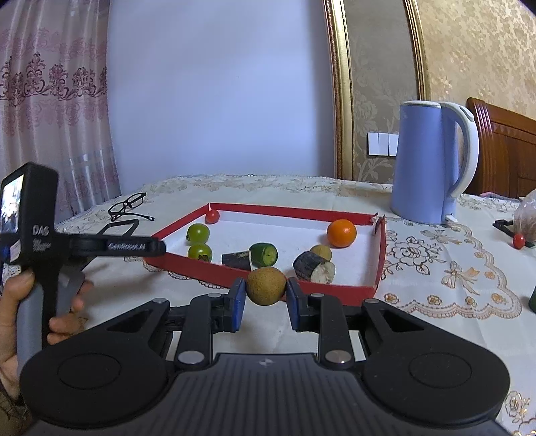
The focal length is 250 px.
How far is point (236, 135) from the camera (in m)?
1.088
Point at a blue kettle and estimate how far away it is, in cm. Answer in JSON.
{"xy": [428, 180], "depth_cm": 38.0}
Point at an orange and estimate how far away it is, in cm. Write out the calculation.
Position in the image: (341, 230)
Edge pixels: (328, 240), (355, 226)
Size in pixels = sqrt((355 - 328)^2 + (240 - 226)^2) = 30 px
Physical size: about 4.2 cm
Distance = focal length * physical size / size in pixels = 250 * 4.2 / 30 = 35.0 cm
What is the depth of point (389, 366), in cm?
4.9
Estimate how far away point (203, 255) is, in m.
0.322
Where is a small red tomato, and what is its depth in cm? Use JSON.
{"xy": [213, 215], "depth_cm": 46.1}
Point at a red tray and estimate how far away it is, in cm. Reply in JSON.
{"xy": [281, 224], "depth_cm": 42.8}
